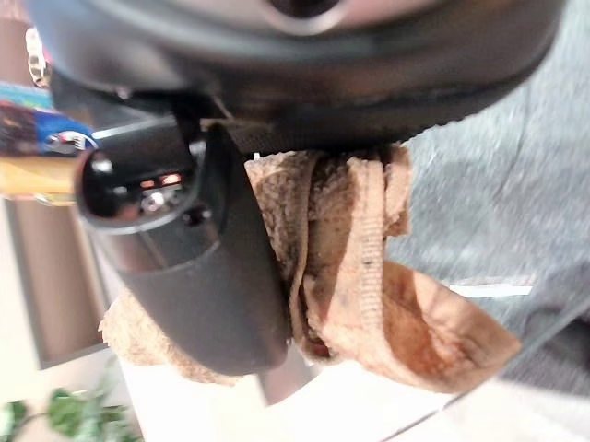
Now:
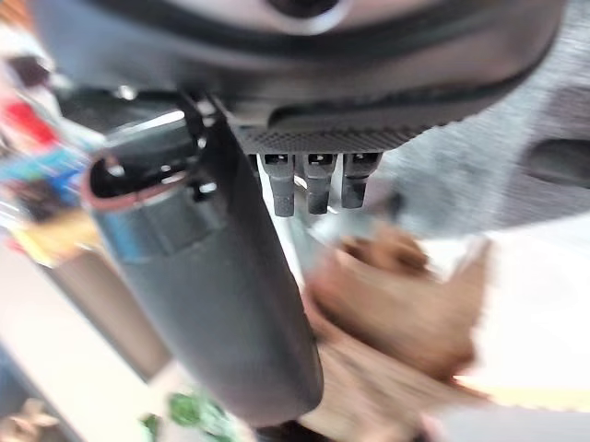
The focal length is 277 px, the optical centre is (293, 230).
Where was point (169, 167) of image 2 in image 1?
moved
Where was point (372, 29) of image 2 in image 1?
on the gripper
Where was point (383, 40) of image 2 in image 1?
on the gripper
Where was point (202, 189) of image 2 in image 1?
moved
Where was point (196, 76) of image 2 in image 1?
on the gripper
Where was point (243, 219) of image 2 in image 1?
on the gripper
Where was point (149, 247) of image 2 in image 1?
on the gripper
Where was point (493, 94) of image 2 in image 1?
on the gripper
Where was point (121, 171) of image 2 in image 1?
on the gripper
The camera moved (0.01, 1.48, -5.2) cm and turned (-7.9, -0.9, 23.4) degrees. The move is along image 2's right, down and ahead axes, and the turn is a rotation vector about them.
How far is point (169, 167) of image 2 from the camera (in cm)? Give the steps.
Same point in image 1: it moved, so can't triangulate
Depth ≈ 5.2 cm
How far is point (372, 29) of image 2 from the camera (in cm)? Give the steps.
Same point in image 1: it moves with the camera, so can't triangulate
Depth ≈ 4.1 cm
